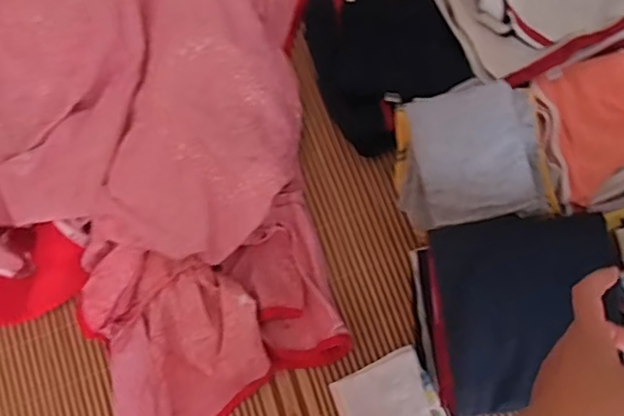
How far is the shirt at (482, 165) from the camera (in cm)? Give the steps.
Opposite edges: (398, 197), (546, 197)
Actual span ≈ 17.0 cm
Apparent span = 546 - 398 = 148 px
Focal length ≈ 590 px
Depth = focal length * actual span / apparent span = 590 * 17.0 / 148 = 67.8 cm
